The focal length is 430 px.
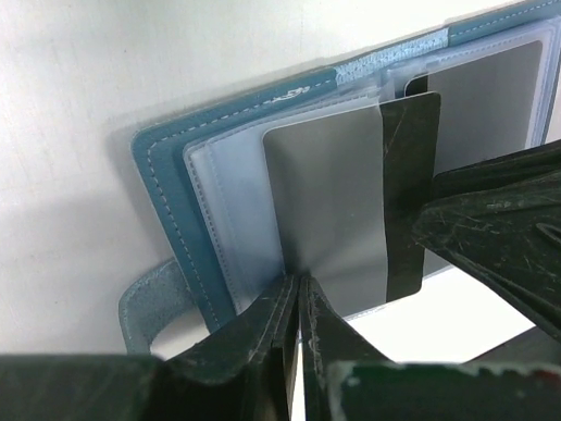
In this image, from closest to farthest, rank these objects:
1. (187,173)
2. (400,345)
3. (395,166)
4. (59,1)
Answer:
(59,1) < (187,173) < (395,166) < (400,345)

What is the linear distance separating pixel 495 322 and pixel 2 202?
0.251 m

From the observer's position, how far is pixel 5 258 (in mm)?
107

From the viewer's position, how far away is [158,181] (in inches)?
4.25

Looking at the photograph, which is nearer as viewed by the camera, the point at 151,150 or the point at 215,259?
the point at 151,150

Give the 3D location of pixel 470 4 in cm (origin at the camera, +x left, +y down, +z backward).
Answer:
(-5.8, -6.3, -13.0)

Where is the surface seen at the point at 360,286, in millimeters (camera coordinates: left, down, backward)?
(-30, 28, -156)

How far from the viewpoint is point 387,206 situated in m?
0.140

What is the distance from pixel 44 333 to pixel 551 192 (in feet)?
0.463

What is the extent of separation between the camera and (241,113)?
11.0 centimetres

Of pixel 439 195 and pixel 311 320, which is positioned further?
pixel 439 195

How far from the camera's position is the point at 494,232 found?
4.52 inches

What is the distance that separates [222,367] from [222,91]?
0.227 ft

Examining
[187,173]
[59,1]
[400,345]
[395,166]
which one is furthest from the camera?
[400,345]

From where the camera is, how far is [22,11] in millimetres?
87

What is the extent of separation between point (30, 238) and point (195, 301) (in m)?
0.047

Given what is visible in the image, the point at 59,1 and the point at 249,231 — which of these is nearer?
the point at 59,1

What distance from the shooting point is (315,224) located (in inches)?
5.22

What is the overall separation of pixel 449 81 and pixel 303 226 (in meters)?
0.063

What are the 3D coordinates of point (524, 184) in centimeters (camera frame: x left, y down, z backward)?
(-6.7, -0.7, -11.2)

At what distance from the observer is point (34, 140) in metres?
0.098

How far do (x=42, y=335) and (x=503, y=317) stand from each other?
24.1 cm

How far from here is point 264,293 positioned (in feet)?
0.393
